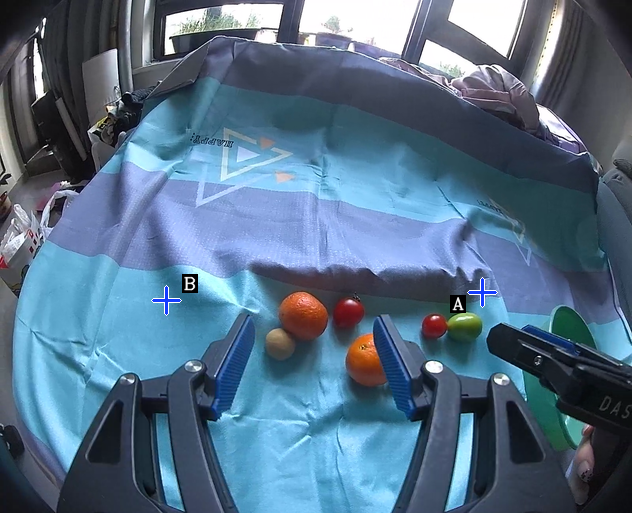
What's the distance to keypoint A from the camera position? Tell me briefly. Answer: 247 mm.
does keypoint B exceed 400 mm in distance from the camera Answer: No
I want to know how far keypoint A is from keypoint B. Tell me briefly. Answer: approx 351 mm
